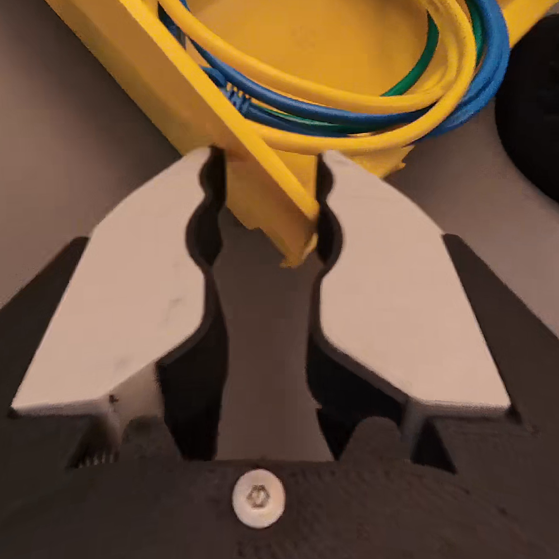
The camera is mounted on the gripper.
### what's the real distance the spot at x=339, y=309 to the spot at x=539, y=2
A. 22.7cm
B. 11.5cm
A

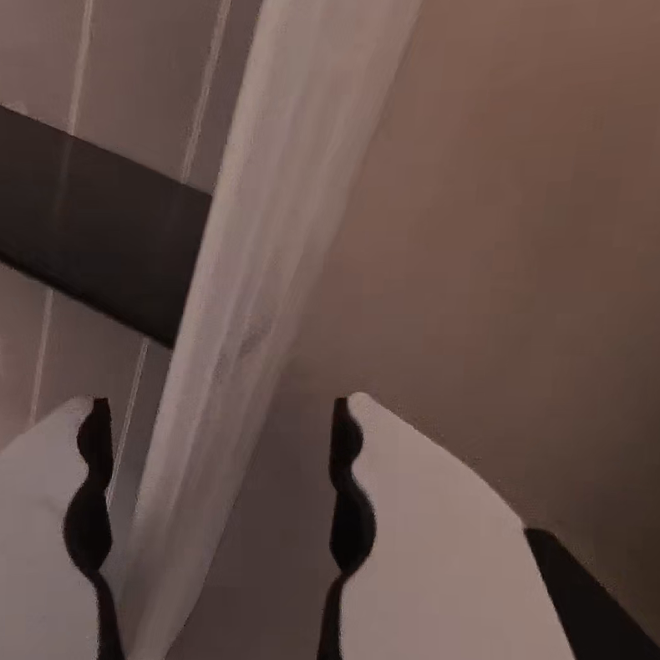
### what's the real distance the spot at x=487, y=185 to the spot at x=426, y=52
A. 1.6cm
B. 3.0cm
B

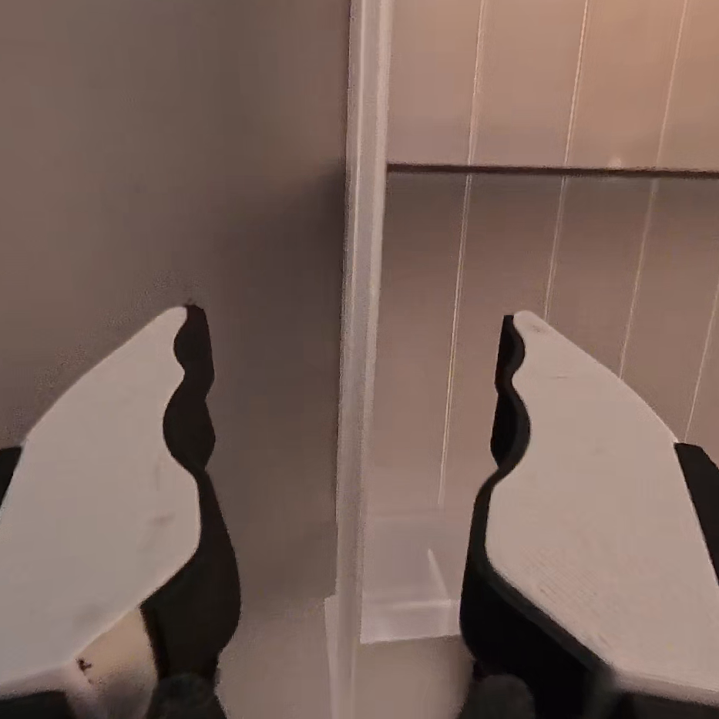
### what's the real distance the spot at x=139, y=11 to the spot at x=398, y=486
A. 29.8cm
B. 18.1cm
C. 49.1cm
B

